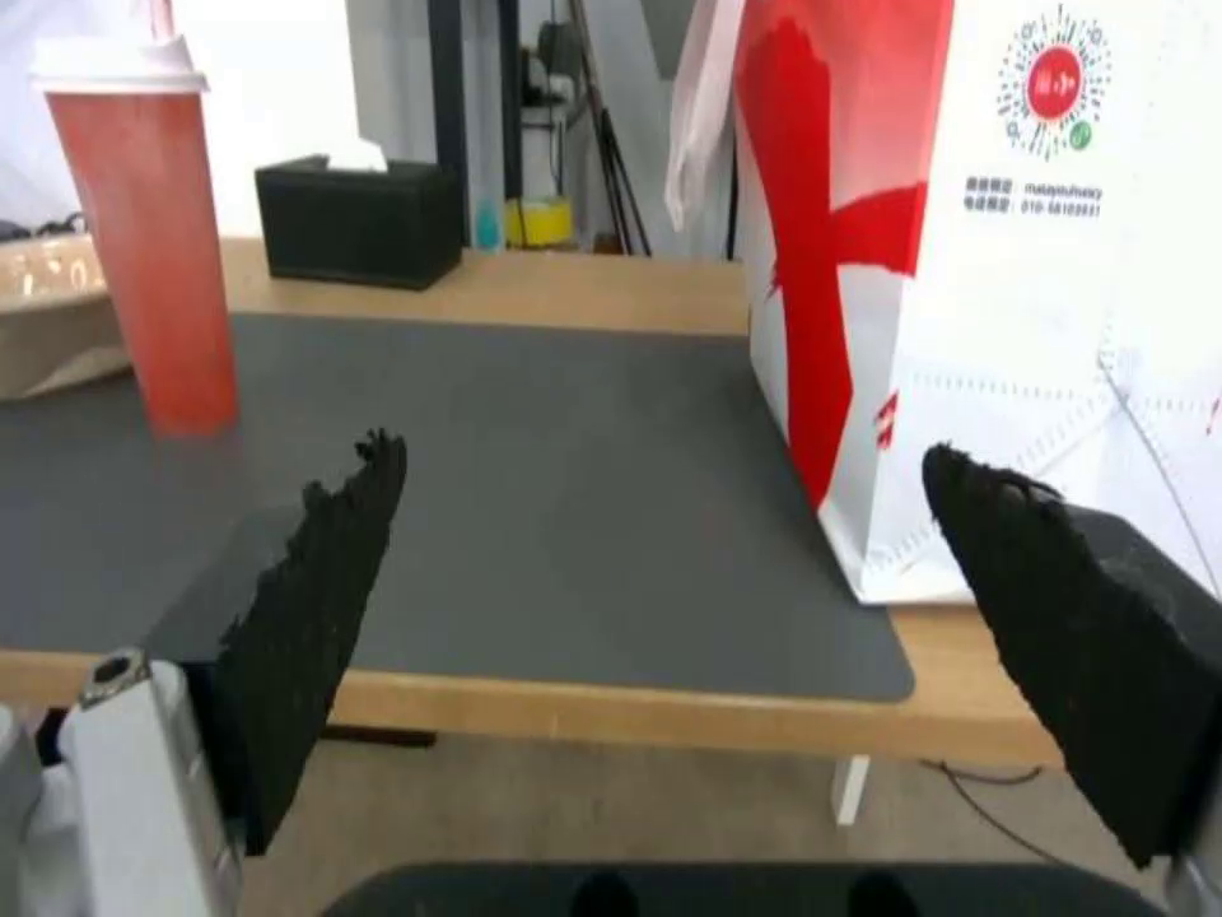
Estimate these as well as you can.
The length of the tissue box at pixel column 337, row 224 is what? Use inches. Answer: 9.1 in.
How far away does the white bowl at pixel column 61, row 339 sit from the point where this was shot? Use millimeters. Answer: 465 mm.
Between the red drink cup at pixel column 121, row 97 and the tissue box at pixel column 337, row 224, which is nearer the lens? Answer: The red drink cup.
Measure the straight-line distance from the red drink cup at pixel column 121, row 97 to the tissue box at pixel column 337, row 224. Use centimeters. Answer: 36.0 cm.
